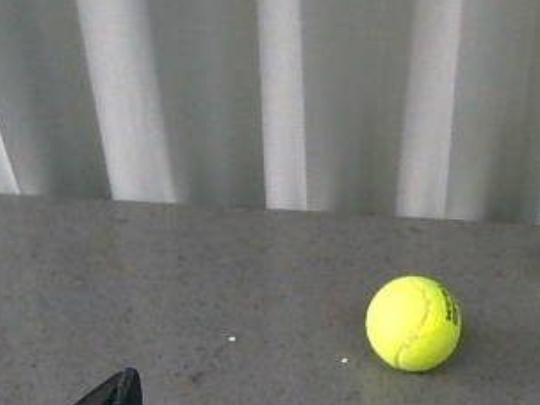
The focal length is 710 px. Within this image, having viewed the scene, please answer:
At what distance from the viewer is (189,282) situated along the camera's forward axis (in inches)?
23.87

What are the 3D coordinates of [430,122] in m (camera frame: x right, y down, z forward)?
(0.149, -0.074, 0.654)

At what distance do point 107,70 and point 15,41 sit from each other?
0.092 metres

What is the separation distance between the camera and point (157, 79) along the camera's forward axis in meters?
0.675

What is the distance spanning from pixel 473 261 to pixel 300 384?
0.751ft

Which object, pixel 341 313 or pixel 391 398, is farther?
pixel 341 313

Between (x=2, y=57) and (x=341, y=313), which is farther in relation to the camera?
(x=2, y=57)

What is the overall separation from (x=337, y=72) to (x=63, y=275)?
0.297 metres

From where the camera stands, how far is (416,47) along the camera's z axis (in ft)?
2.056

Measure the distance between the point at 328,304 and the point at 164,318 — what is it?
0.425ft

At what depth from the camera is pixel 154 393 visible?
19.14 inches

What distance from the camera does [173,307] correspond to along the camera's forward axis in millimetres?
575

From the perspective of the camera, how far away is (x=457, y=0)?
1.921 ft

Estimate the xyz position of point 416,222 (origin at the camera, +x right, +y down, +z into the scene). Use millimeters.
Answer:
(146, 19, 698)

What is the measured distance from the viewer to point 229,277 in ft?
2.012

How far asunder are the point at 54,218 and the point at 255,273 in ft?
0.710

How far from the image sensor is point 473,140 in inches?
25.85

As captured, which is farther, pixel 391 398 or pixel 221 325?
pixel 221 325

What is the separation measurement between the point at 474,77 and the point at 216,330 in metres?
0.313

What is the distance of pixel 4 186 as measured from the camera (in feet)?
2.487

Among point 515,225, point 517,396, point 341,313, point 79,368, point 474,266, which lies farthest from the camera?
point 515,225

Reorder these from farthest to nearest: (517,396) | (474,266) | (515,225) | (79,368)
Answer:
(515,225) > (474,266) > (79,368) > (517,396)

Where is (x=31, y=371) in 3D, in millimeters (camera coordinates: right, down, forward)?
(-165, 119, 512)
